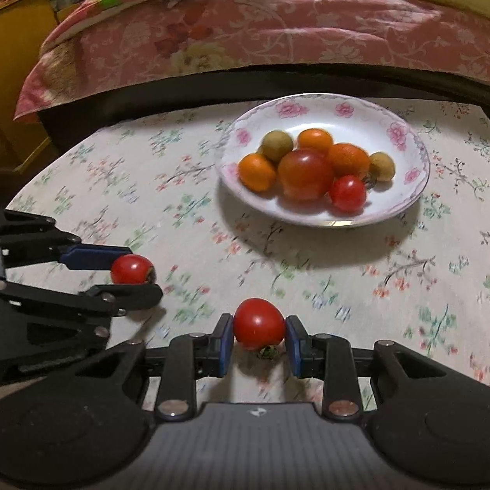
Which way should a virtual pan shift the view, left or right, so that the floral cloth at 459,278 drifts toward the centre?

right

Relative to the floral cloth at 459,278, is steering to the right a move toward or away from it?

toward

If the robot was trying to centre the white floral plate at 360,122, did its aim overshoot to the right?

no

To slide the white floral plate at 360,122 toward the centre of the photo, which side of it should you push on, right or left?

right

